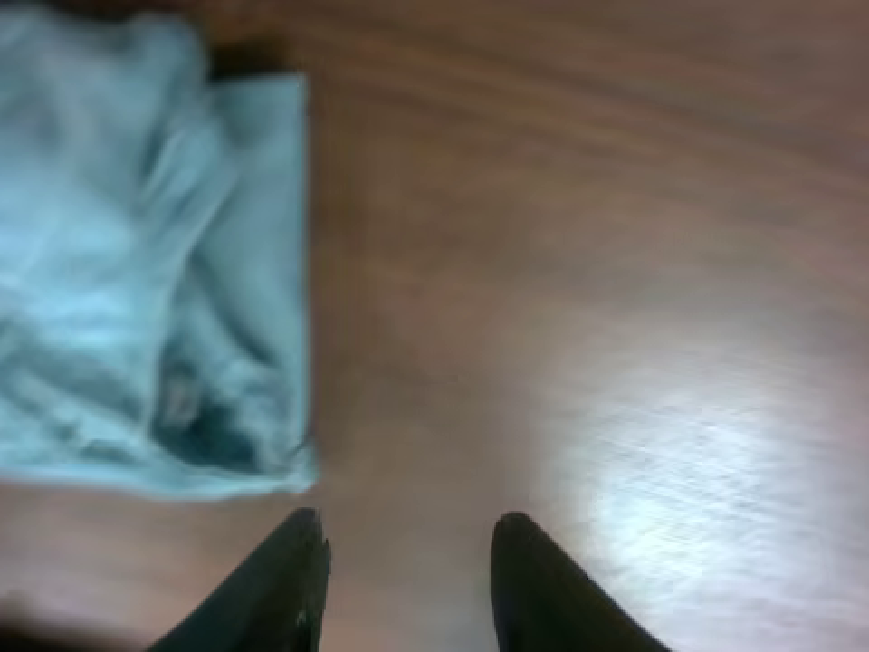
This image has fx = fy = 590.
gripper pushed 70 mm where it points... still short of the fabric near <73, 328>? Yep.
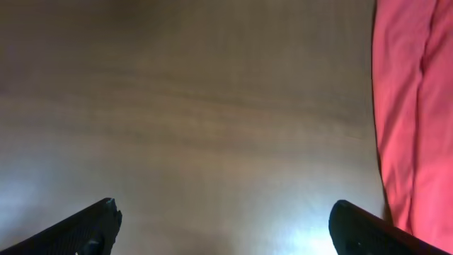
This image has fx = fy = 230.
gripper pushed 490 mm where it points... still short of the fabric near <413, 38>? Nope.
